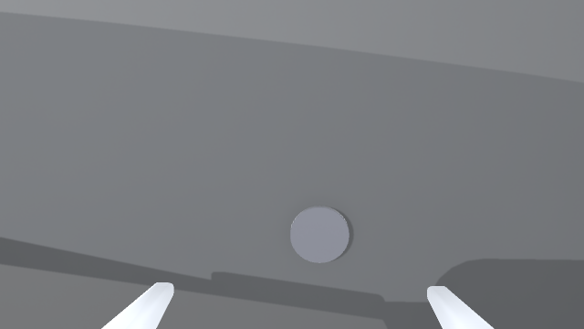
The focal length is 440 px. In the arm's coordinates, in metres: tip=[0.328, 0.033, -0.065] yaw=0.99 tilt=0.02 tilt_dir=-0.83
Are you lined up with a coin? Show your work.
Coin: pixel (319, 234)
Spot straight below the gripper: (300, 269)
Gap right in the image ≈ 0.007 m
Gap up in the image ≈ 0.014 m
Image right, in the arm's axes = (cos(yaw), sin(yaw)) = (cos(0.99), sin(0.99)) = (0.549, 0.836)
Image up, in the arm's axes = (-sin(yaw), cos(yaw)) = (-0.836, 0.549)
Move = gap right × image right + gap up × image up = 0.007 × (0.549, 0.836) + 0.014 × (-0.836, 0.549) = (-0.008, 0.014) m
New position = tip + move = (0.328, 0.033) + (-0.008, 0.014) = (0.320, 0.047) m
Distance to move = √((-0.008)² + 0.014²) = 0.016 m
Lined up (within 0.02 m)? 0.016 < 0.02, so yes
